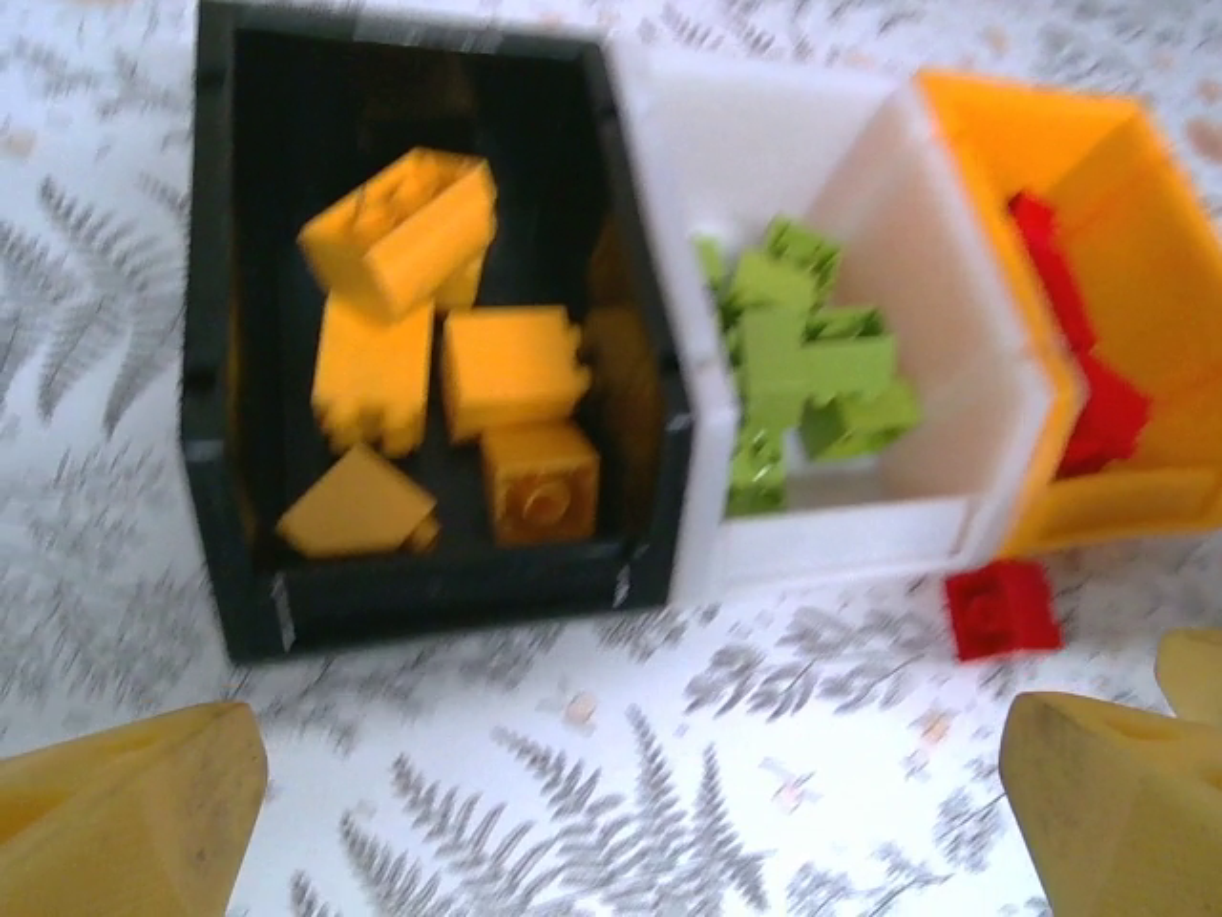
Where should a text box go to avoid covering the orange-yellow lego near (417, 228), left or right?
right
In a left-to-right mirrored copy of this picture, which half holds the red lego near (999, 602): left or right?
left
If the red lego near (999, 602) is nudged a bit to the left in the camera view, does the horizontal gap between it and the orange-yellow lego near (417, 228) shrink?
yes
